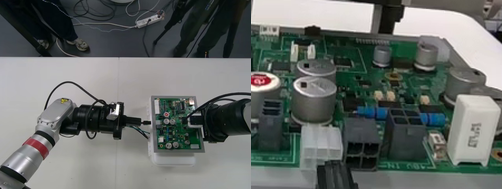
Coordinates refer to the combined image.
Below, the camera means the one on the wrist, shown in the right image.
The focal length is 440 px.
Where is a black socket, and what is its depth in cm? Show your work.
Pixel: (364, 139)
Endpoints: (362, 118), (362, 169)
Size in the image = 169 - 118 = 51 px
Actual size: about 2.0 cm
Distance from the camera = focal length * actual size / size in the image = 440 * 2.0 / 51 = 17.3 cm
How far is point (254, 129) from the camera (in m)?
0.18
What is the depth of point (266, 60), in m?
0.24
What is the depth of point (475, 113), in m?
0.16
